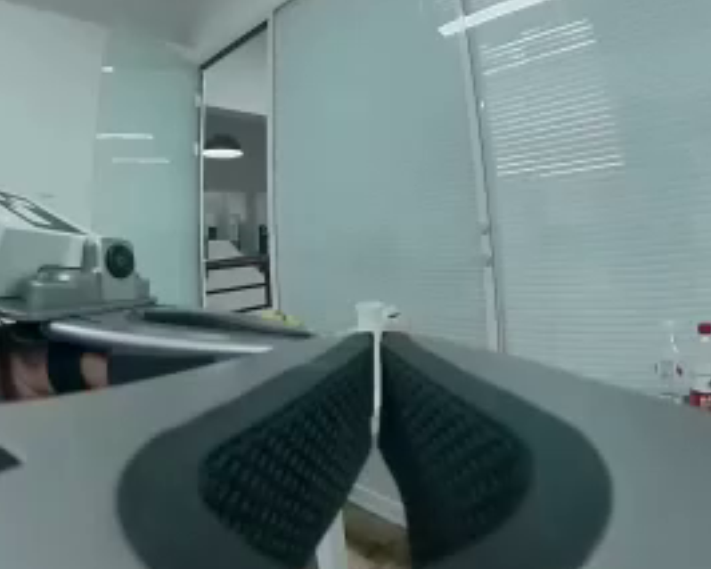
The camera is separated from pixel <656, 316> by 937 millimeters.
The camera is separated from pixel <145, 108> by 2315 millimeters.
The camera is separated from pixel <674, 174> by 823 millimeters.
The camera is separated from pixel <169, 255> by 2554 millimeters.
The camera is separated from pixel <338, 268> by 1708 millimeters.
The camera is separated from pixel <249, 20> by 1904 millimeters.
